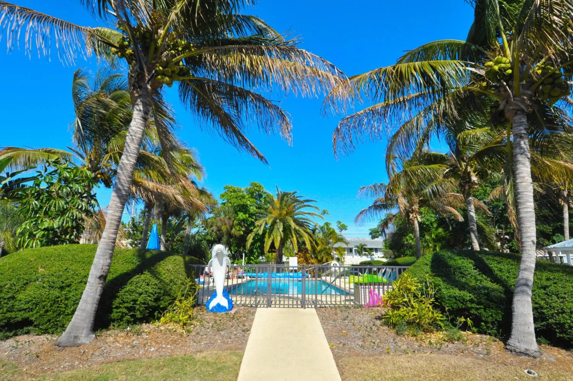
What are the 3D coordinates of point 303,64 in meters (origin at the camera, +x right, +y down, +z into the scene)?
(0.33, -2.53, 6.12)

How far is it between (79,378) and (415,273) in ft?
21.9

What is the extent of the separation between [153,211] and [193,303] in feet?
63.4

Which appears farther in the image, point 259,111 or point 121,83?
point 121,83

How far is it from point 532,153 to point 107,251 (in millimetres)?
9667

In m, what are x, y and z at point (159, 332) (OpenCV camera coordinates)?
(-2.59, 2.89, 6.19)

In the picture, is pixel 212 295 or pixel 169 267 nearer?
pixel 169 267

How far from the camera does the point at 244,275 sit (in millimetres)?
9914

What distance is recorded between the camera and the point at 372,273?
28.3 feet

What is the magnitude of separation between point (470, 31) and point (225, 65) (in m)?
5.83

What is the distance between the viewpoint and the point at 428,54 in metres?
6.79

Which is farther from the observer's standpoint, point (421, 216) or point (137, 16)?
point (421, 216)

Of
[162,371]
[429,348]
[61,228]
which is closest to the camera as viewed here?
[162,371]

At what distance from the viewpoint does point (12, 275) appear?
5.82 metres

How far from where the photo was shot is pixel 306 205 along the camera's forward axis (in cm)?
2497

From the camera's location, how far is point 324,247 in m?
28.8

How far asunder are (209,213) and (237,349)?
520 inches

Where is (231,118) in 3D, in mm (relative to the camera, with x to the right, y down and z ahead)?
(-1432, -1865, 7910)

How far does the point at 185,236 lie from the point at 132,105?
910 inches

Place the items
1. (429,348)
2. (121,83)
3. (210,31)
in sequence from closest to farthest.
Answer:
(429,348) < (210,31) < (121,83)

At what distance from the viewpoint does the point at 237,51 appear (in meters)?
6.44

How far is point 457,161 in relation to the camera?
10.7 meters

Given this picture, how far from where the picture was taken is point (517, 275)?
5.56m
